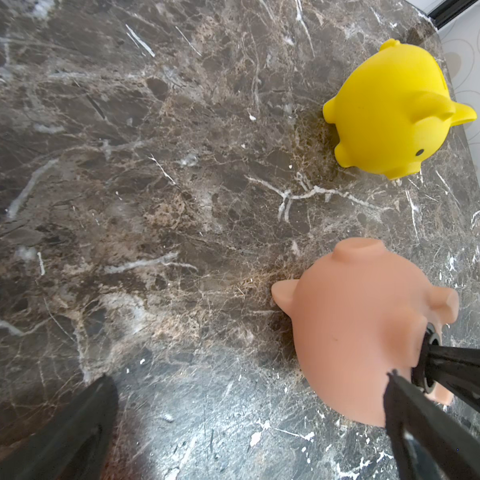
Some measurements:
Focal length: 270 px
Which half of a mirrored copy of this photo contains the yellow plastic piggy bank at pixel <393, 112>, left or right?
left
Should a hand pushing the yellow plastic piggy bank at pixel <393, 112> toward the gripper rest on its left side, camera's view?
no
